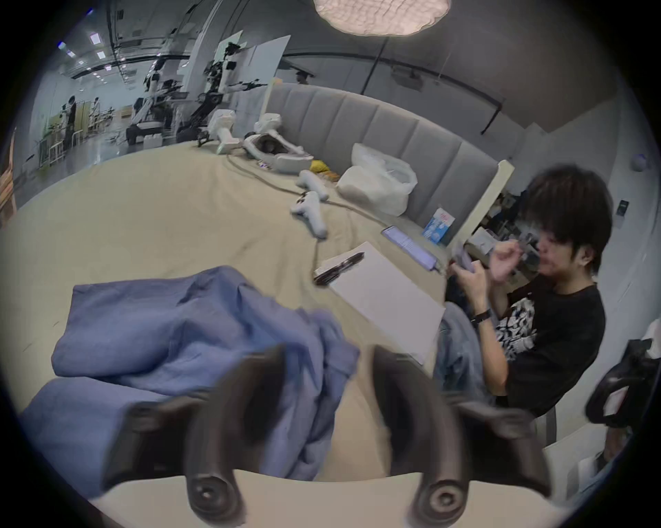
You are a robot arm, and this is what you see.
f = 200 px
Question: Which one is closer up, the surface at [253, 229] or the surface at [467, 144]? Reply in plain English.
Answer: That would be the surface at [253, 229].

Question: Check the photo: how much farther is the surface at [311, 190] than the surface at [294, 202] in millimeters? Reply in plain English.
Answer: About 104 mm further away.

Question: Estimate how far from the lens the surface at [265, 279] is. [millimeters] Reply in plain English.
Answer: About 251 mm from the camera.

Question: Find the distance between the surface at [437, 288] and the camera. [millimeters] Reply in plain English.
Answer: Close to 390 mm.

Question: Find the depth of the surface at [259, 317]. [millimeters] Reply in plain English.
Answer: The surface at [259, 317] sits about 177 mm away.

